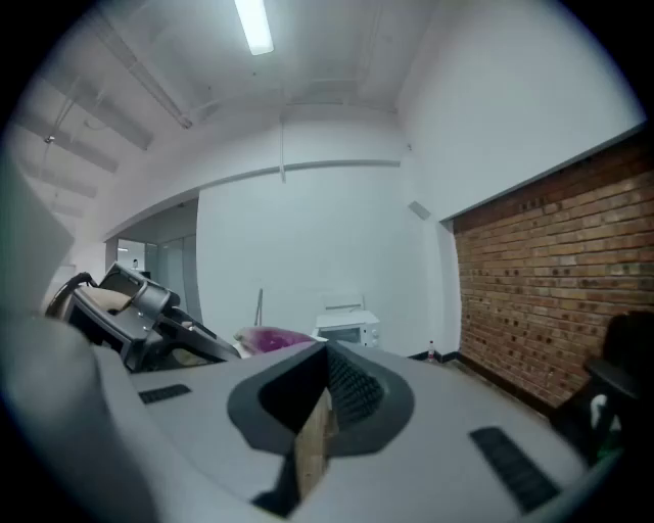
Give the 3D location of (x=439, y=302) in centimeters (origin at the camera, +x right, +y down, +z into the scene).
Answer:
(105.5, 38.9, 124.6)

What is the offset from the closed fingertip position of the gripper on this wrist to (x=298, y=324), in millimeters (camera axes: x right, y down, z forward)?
(-256, 513, 1216)

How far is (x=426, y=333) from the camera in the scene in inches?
52.77

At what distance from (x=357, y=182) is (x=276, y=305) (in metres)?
1.399

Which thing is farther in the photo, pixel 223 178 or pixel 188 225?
pixel 188 225

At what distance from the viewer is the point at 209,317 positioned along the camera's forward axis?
4.298ft

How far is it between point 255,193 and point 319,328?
1.357m

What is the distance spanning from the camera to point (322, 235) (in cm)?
136.4

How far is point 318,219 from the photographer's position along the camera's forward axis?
1.370m

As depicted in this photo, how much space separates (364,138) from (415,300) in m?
1.757

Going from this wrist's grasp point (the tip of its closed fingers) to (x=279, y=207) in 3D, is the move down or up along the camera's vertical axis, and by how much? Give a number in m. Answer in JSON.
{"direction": "up", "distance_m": 0.560}

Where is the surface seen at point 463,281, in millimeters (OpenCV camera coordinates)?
(1245, 181, 1146)

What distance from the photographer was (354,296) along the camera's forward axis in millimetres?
1307

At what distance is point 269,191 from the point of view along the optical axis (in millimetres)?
1375

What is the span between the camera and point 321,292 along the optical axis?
52.75 inches

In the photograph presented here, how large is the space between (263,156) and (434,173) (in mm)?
1684

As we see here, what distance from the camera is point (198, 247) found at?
1341 millimetres

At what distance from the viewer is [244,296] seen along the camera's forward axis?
1327 mm

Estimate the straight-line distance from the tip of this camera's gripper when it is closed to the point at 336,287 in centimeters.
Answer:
125.2

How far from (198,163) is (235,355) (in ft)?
7.294

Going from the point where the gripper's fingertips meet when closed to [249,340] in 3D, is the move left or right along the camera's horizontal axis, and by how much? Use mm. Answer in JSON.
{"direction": "left", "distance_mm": 96}

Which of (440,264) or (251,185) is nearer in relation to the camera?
(440,264)

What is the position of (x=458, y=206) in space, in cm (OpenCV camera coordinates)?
(105.3, -44.5, 99.0)

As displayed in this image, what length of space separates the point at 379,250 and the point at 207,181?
1.924 m
